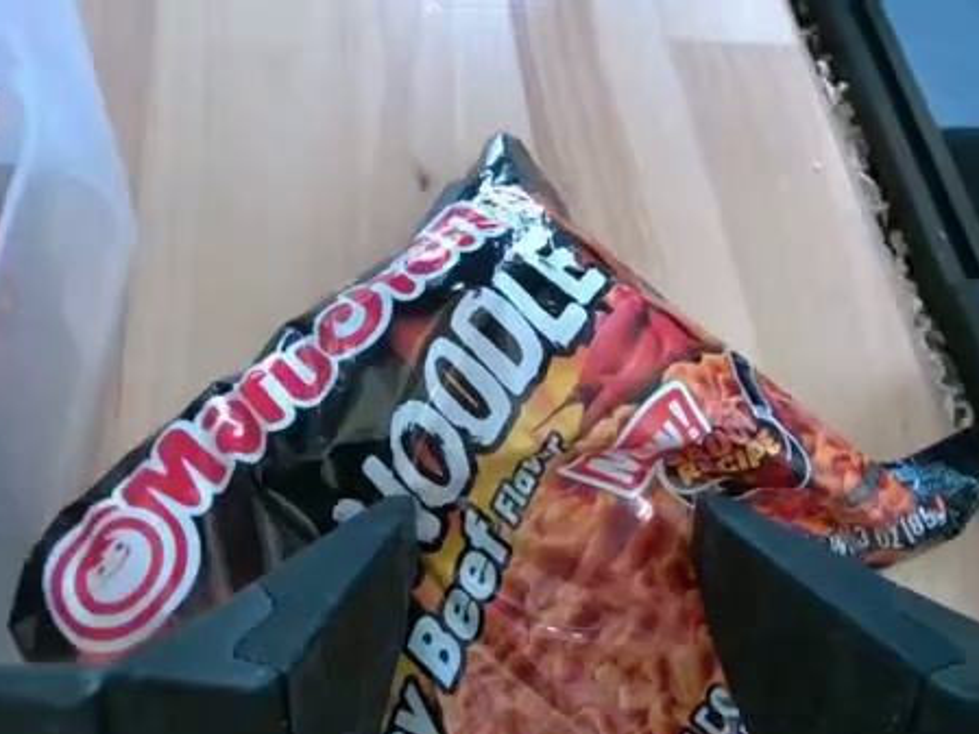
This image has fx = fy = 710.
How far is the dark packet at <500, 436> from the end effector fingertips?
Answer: 15 mm
